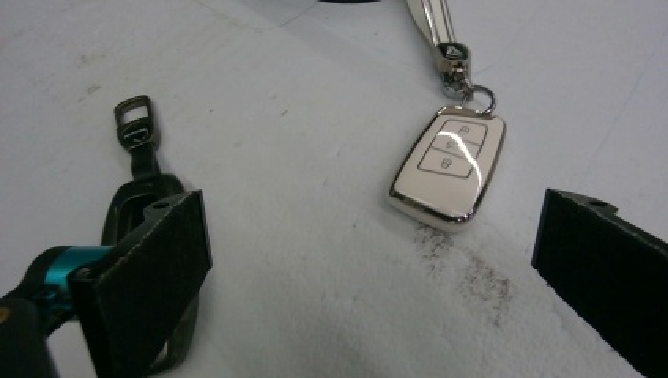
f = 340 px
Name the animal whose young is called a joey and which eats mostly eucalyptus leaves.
The koala
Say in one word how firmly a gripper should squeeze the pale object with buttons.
Gently
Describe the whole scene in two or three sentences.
Two black gripper jaws reach in from the left and right over a scuffed white surface. A cream-coloured key fob with a shiny silver rim lies between them, attached to a strap by a metal ring. A dark fob-like object with a clip lies on the left, partly hidden behind one jaw.
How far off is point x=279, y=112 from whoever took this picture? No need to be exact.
About 0.20 m.
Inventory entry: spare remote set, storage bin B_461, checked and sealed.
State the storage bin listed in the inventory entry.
Bin B_461
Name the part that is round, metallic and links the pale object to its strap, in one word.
Ring
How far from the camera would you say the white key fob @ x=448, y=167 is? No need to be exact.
About 0.16 m.
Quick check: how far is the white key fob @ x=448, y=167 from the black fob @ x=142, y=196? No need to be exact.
About 0.14 m.
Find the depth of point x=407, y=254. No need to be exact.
About 0.16 m.
